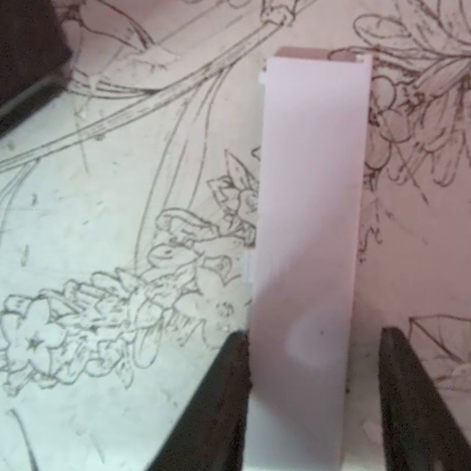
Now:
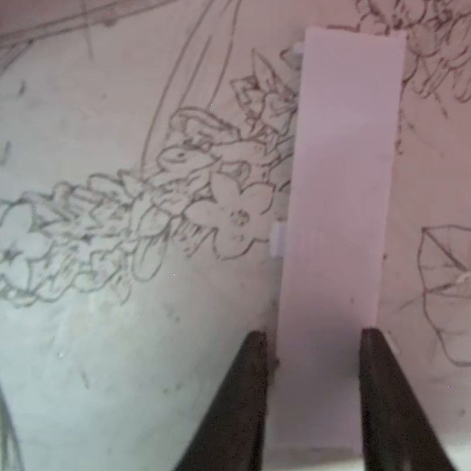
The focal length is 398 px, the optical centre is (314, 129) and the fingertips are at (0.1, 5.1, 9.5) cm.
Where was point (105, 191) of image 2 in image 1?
[106, 286]
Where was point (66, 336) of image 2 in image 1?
[83, 415]
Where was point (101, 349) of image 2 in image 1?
[112, 428]
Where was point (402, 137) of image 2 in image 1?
[380, 226]
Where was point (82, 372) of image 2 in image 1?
[98, 448]
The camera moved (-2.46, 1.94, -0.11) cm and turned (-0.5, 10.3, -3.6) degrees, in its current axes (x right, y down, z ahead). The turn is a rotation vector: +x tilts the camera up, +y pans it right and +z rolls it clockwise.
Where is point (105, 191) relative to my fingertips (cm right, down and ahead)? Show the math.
Match in image 1: (106, 286)
Lens distortion: small
Without the rotation = (106, 286) rotated by (0.5, -10.3, 3.6) degrees = (-6, 284)
Disparity in x = -6 - 105 = -111 px
Pixels from centre = -6 - 314 = -320 px
Depth = (focal length * move right - pixels from centre * move ahead) / disparity = (398 * (-2.46) - (-320) * (-0.11)) / (-111) = (-979.08 - 35.2) / (-111) = -1014.28 / (-111) = 9.1 cm
Right of the camera = (x - centre x) * depth / focal length = (105 - 314) * 9.1 / 398 = -4.8 cm
Down from the camera = (y - centre y) * depth / focal length = (191 - 129) * 9.1 / 398 = 1.4 cm
From the fingertips = (right, down, depth) - fingertips = (-4.8, 1.4, 9.1) - (0.1, 5.1, 9.5) = (-4.9, -3.7, -0.4) cm
Between the fingers? no
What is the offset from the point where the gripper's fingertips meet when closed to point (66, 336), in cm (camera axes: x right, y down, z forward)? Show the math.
Match in image 1: (83, 415)
Lens distortion: small
Without the rotation = (83, 415) rotated by (0.5, -10.3, 3.6) degrees = (-44, 430)
Disparity in x = -44 - 66 = -110 px
Pixels from centre = -44 - 314 = -358 px
Depth = (focal length * move right - pixels from centre * move ahead) / disparity = (398 * (-2.46) - (-358) * (-0.11)) / (-110) = (-979.08 - 39.38) / (-110) = -1018.46 / (-110) = 9.3 cm
Right of the camera: about -5.8 cm
Down from the camera: about 4.5 cm
From the fingertips = (right, down, depth) - fingertips = (-5.8, 4.5, 9.3) - (0.1, 5.1, 9.5) = (-5.9, -0.6, -0.2) cm
Between the fingers? no
